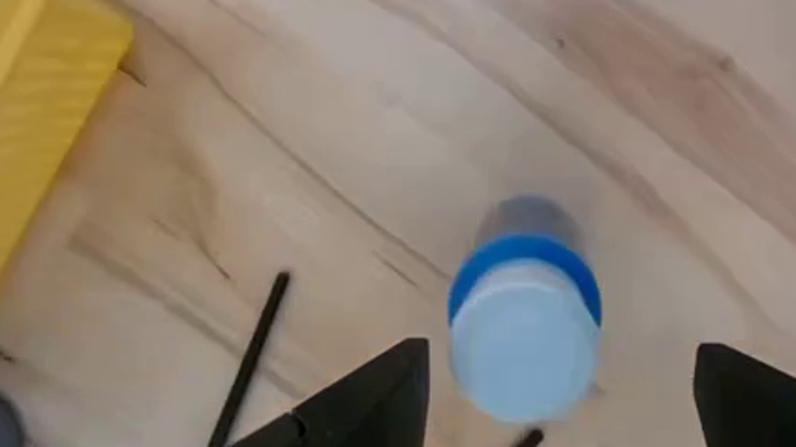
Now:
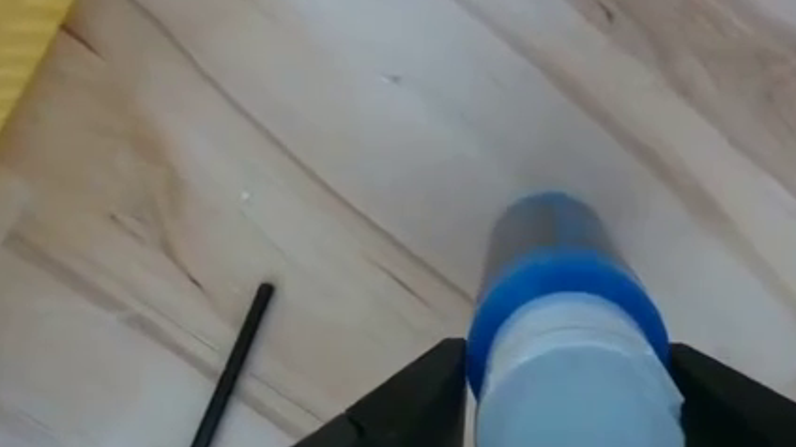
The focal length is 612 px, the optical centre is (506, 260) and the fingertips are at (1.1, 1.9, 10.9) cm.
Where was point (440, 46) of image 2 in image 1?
[426, 73]
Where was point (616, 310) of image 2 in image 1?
[559, 272]
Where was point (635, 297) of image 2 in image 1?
[576, 264]
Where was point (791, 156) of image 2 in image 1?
[720, 155]
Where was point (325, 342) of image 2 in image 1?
[333, 323]
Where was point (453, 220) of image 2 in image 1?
[444, 220]
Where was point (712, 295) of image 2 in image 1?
[667, 280]
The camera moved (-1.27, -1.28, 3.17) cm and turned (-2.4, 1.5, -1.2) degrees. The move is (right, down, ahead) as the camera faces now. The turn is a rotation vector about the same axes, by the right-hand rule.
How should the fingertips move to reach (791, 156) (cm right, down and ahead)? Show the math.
Match in image 1: (720, 155)
Lens distortion: small
With the camera's turn undone = (720, 155) rotated by (2.4, -1.5, 1.2) degrees = (706, 134)
Disparity in x = 706 − 791 = -85 px
Pixels from centre = 706 − 506 = 200 px
Depth = (focal length × move right − pixels from centre × move ahead) / disparity = (612 × (-1.27) − 200 × 3.17) / (-85) = (-777.24 − 634) / (-85) = -1411.24 / (-85) = 16.6 cm
Right of the camera = (x − centre x) × depth / focal length = (791 − 506) × 16.6 / 612 = 7.7 cm
Down from the camera = (y − centre y) × depth / focal length = (156 − 260) × 16.6 / 612 = -2.8 cm
From the fingertips = (right, down, depth) − fingertips = (7.7, -2.8, 16.6) − (1.1, 1.9, 10.9) = (6.6, -4.7, 5.7) cm
Between the fingers? no
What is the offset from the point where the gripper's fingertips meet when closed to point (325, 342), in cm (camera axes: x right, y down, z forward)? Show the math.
Match in image 1: (333, 323)
Lens distortion: small
With the camera's turn undone = (333, 323) rotated by (2.4, -1.5, 1.2) degrees = (315, 294)
Disparity in y = 294 − 342 = -48 px
Pixels from centre = 294 − 260 = 34 px
Depth = (focal length × move down − pixels from centre × move ahead) / disparity = (612 × (-1.28) − 34 × 3.17) / (-48) = (-783.36 − 107.78) / (-48) = -891.14 / (-48) = 18.6 cm
Right of the camera = (x − centre x) × depth / focal length = (325 − 506) × 18.6 / 612 = -5.5 cm
Down from the camera = (y − centre y) × depth / focal length = (342 − 260) × 18.6 / 612 = 2.5 cm
From the fingertips = (right, down, depth) − fingertips = (-5.5, 2.5, 18.6) − (1.1, 1.9, 10.9) = (-6.6, 0.6, 7.7) cm
Between the fingers? no
